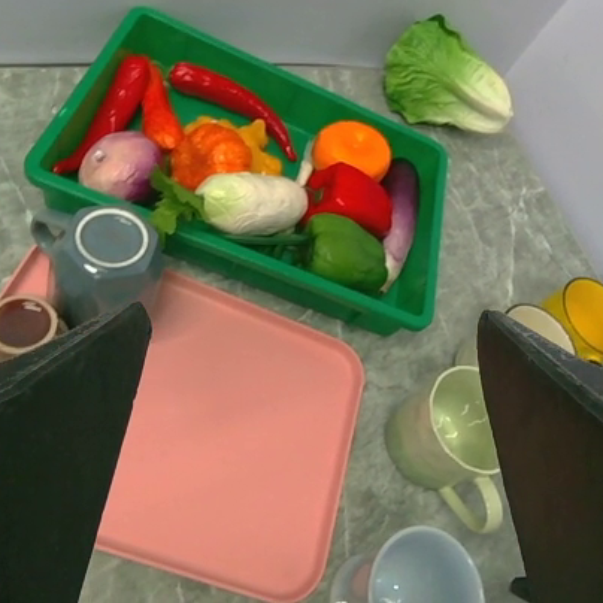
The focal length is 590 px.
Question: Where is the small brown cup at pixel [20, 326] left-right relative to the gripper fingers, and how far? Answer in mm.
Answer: 196 mm to the left

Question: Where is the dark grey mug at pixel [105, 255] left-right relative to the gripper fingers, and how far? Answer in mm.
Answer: 148 mm to the left

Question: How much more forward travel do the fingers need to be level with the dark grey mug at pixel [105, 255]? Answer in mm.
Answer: Around 161 mm

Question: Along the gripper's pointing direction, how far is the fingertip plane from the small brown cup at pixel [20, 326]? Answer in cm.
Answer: Around 11.5 cm

